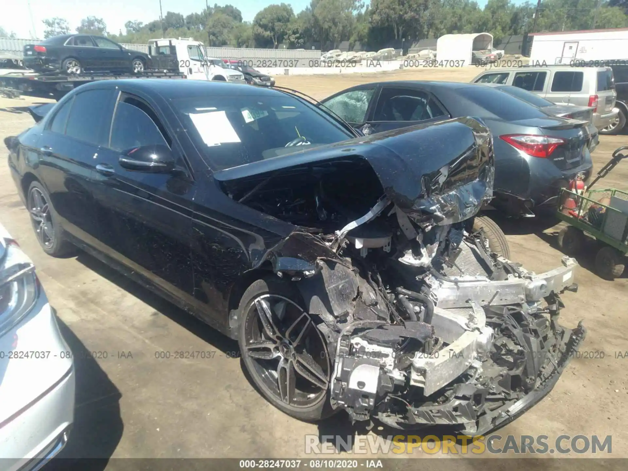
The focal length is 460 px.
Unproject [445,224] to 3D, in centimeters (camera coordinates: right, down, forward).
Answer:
(69, -6, 240)

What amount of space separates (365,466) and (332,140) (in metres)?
2.32

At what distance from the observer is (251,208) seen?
8.81 ft

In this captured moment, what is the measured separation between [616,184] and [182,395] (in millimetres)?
7892

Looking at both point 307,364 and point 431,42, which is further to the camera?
point 431,42

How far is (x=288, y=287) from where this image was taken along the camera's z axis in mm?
2494

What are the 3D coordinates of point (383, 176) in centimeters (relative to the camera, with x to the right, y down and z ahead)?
(34, -29, 226)

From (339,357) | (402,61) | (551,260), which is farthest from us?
(402,61)

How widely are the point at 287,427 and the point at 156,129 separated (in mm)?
2136

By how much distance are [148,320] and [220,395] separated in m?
1.14

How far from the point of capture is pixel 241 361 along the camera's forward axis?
3219 mm

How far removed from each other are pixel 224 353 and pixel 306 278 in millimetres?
1281

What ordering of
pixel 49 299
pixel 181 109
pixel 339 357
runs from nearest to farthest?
1. pixel 339 357
2. pixel 181 109
3. pixel 49 299

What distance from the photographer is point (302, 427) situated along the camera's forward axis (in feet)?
8.77

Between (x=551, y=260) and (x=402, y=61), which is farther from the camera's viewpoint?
(x=402, y=61)

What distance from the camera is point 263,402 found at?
2867 millimetres

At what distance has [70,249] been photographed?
4668 mm

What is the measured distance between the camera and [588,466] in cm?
244

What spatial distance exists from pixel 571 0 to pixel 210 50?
66.0 meters

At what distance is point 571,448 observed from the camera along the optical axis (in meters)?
2.55

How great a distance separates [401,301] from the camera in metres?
2.63

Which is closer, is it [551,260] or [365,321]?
[365,321]

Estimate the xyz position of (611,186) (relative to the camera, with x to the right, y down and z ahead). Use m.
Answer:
(4.92, -0.82, 7.57)
